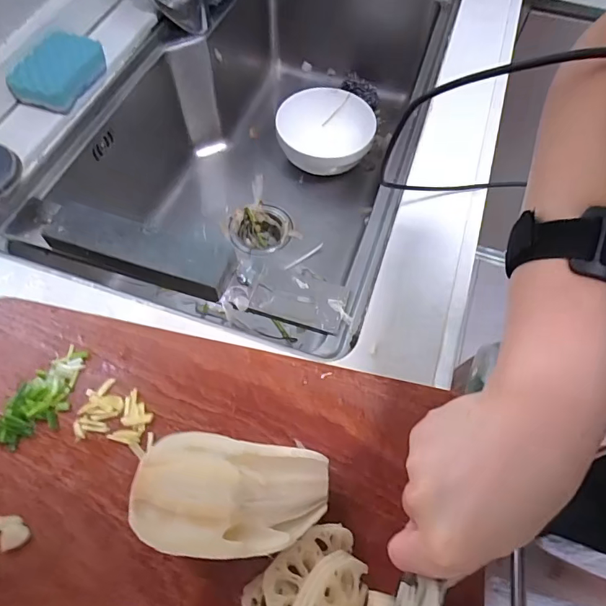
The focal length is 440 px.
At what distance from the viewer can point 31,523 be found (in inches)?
12.17

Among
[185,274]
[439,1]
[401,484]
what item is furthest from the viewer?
[439,1]

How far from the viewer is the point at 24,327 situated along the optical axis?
385 millimetres

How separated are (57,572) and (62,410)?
0.112 metres

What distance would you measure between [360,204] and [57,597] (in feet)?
2.298

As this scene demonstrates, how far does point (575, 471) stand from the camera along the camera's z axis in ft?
0.652

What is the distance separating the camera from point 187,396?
360 millimetres

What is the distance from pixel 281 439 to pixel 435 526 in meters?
0.168

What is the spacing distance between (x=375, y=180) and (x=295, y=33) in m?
0.382

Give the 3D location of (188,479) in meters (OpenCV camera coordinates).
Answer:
(-0.073, 0.113, 0.284)

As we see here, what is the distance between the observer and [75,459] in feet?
1.092

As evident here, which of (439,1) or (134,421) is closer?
(134,421)

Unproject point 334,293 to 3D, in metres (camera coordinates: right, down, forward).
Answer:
(0.034, -0.010, 0.477)

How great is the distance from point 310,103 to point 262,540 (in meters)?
0.782

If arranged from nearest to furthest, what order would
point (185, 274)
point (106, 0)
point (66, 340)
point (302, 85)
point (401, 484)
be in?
point (401, 484) → point (66, 340) → point (185, 274) → point (106, 0) → point (302, 85)

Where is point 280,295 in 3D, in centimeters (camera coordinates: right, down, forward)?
(-2.4, -0.8, 47.0)

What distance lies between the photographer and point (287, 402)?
360mm

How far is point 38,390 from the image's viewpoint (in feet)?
1.145

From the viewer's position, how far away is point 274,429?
13.74 inches

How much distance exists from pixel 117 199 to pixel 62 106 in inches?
10.87

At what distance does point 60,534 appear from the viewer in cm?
30.5

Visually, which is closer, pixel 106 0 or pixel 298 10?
pixel 106 0

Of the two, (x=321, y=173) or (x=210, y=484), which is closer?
(x=210, y=484)
